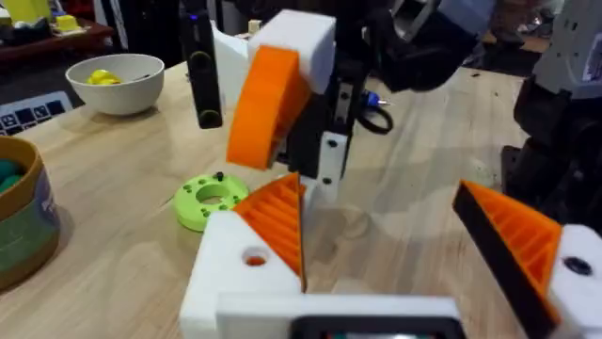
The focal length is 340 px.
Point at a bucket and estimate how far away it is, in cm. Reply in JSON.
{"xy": [19, 217], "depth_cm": 29.7}
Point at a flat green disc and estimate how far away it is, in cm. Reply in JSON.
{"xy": [212, 200], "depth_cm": 42.5}
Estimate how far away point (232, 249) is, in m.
0.13
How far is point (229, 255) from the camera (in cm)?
13.0
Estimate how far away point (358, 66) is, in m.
0.23
